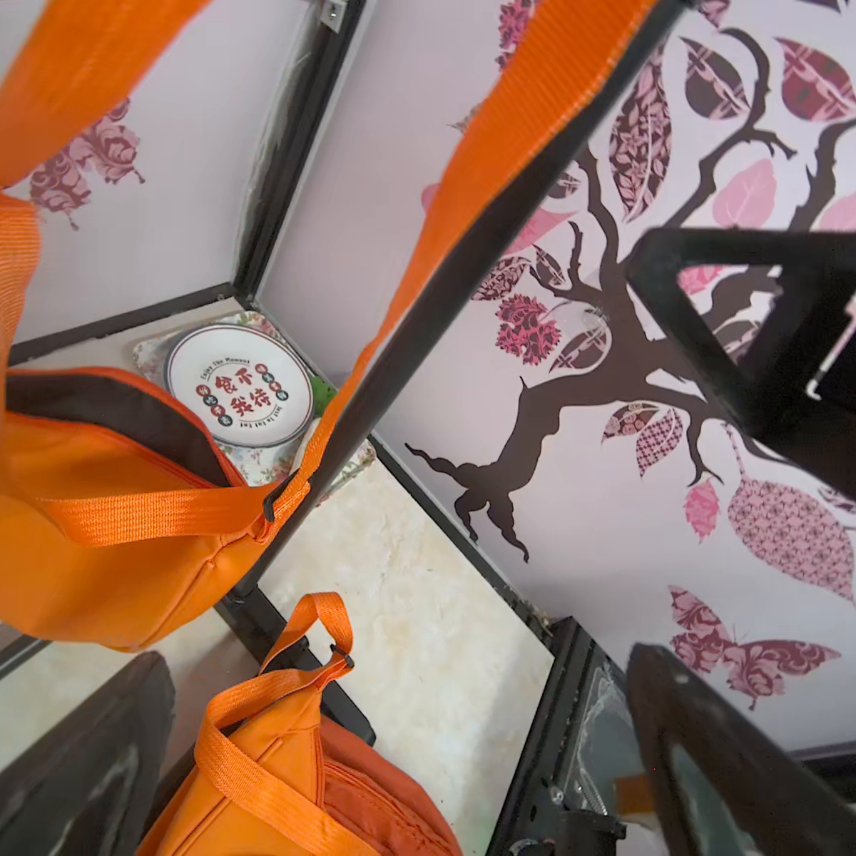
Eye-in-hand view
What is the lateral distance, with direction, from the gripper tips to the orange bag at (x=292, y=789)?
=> 7.8 cm to the left.
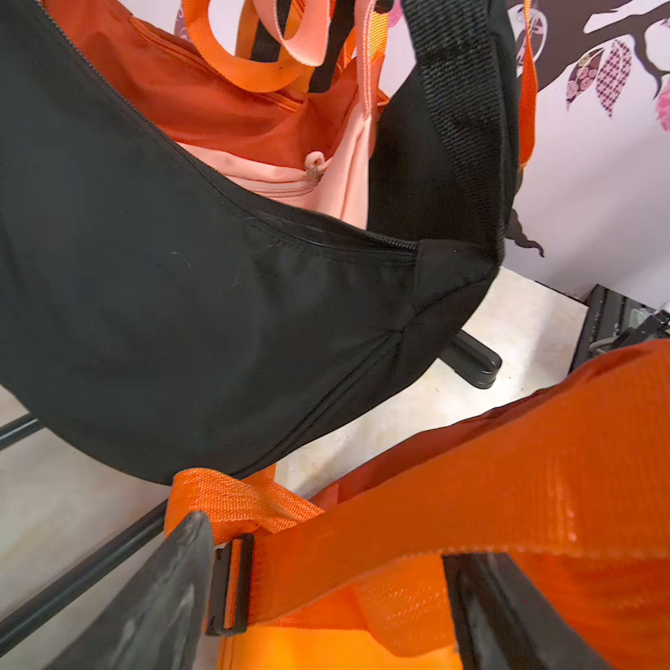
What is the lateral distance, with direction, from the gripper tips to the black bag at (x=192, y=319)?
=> 6.9 cm to the left.
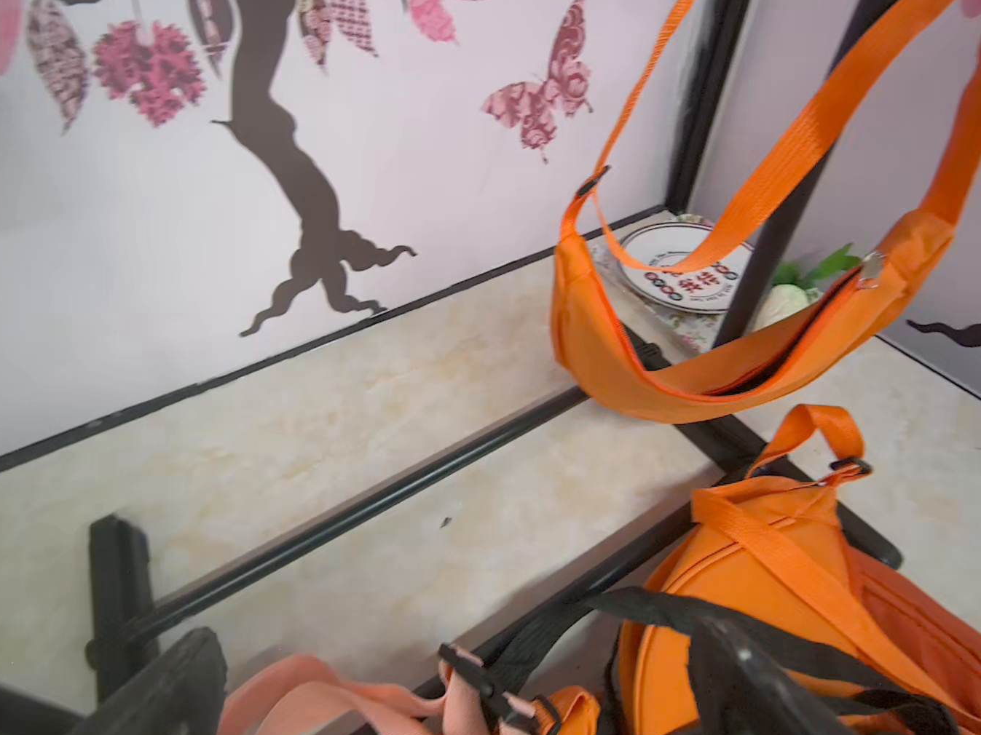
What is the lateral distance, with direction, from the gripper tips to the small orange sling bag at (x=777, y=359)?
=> 25.1 cm to the right.
